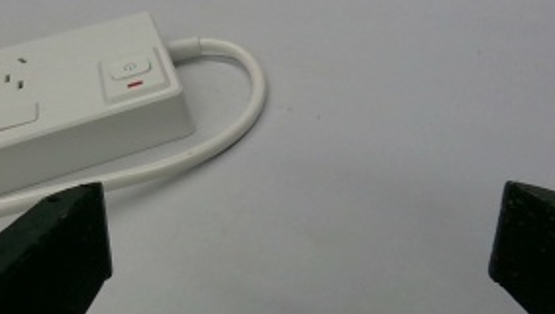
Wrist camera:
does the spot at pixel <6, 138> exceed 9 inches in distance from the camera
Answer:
Nope.
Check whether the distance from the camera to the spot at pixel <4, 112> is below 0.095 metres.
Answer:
Nope.
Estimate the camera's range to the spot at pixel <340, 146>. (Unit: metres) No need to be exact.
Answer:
About 0.18 metres.
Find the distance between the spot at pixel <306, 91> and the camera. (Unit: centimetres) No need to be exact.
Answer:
About 21 centimetres.
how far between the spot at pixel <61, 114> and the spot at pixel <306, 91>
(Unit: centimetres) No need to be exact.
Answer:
About 11 centimetres.
